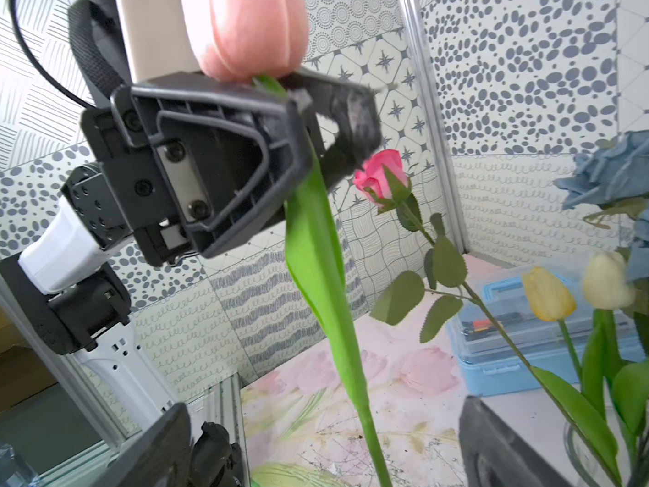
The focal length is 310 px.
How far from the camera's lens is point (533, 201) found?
2.213ft

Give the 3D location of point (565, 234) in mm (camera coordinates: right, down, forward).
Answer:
(494, -18, 639)

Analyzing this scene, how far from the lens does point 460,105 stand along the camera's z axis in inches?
29.26

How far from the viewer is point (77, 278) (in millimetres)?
333

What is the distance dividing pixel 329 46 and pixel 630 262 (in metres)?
0.671

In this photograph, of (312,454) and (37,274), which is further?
(312,454)

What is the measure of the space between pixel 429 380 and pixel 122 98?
0.615 metres

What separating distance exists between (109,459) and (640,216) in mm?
986

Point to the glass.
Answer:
(590, 471)

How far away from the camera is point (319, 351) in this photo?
76.6 centimetres

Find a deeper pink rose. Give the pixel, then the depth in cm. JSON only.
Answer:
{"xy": [379, 176], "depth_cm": 31.6}

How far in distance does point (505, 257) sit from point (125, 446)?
1027mm

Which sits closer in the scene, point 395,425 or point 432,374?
point 395,425

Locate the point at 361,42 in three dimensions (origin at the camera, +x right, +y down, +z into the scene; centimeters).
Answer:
(8.6, -44.3, 72.5)

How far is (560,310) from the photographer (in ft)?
0.864

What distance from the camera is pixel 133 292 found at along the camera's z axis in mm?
673

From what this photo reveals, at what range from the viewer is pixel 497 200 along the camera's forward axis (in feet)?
2.500

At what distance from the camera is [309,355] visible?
767mm

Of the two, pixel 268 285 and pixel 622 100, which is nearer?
pixel 622 100

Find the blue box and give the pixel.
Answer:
(503, 354)
